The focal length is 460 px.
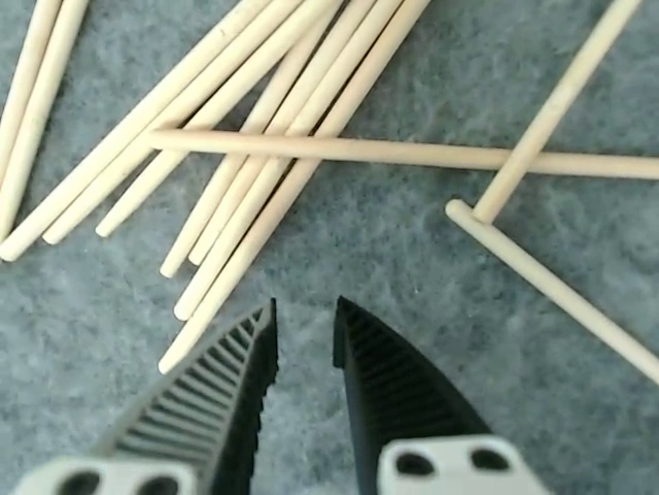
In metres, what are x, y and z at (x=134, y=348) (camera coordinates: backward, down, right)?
(-0.143, 0.030, -0.060)

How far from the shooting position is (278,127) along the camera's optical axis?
0.127 metres

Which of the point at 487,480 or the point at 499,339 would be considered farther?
the point at 499,339

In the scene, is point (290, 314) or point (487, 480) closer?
point (487, 480)

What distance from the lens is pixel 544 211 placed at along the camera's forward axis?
0.417ft

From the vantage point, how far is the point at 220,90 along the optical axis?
12.5 centimetres

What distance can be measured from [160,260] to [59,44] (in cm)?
6.4

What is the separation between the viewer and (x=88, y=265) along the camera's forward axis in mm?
140

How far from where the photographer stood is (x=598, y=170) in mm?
122

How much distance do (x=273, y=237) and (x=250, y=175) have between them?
0.019 metres

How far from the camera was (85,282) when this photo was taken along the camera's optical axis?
141mm

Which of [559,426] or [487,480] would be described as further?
[559,426]

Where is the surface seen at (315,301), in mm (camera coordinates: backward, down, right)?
(-137, 15, -4)

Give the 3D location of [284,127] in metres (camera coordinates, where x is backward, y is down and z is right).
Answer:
(-0.127, -0.034, -0.012)

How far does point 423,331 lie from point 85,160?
0.107 m

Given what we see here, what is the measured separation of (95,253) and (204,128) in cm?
5.1

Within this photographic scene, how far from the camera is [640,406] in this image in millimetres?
134

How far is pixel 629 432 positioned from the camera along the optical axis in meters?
0.135

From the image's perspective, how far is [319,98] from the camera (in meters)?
0.125

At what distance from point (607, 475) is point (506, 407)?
37 millimetres

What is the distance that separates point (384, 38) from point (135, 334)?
0.365ft
